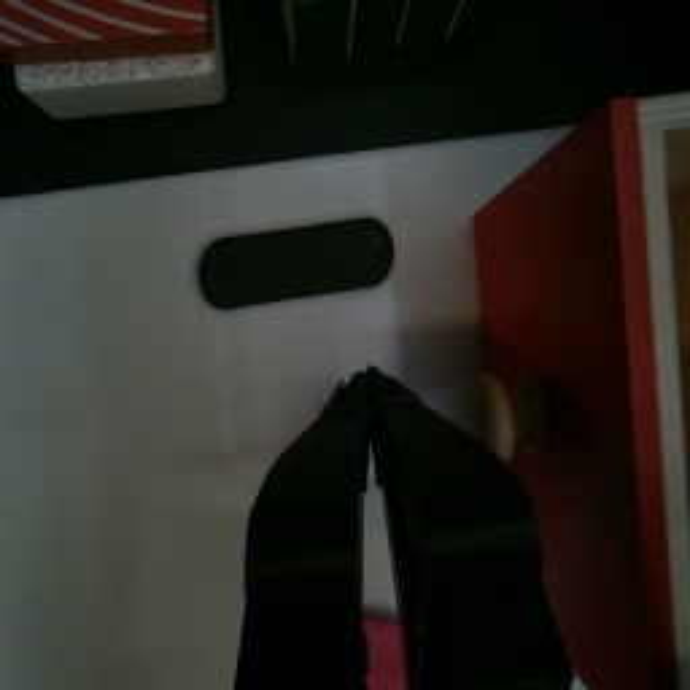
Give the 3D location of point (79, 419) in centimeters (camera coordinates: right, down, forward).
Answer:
(-12.5, 2.6, 19.7)

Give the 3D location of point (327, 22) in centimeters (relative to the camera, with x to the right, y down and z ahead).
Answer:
(-0.7, -10.1, 17.5)

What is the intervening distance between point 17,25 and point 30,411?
12.2 centimetres

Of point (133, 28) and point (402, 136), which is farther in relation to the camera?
point (402, 136)

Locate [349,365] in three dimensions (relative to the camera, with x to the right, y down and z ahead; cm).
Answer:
(0.2, 0.7, 20.9)

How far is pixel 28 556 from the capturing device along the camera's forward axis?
19.7 centimetres

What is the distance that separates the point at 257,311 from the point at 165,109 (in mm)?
83

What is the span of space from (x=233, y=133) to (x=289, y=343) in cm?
8.0

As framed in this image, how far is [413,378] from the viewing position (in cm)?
21.2

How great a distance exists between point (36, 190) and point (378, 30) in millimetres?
166

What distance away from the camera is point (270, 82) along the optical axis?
20.1 centimetres

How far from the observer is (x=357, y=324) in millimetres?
209

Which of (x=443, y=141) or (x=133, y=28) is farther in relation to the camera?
(x=443, y=141)

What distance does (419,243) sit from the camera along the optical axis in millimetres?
210

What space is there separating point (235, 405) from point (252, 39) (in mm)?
132

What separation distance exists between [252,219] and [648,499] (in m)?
0.172

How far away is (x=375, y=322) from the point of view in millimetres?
210

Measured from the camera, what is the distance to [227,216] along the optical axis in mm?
201

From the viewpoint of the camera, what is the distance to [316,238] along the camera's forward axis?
0.674 ft

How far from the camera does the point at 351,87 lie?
20.5cm
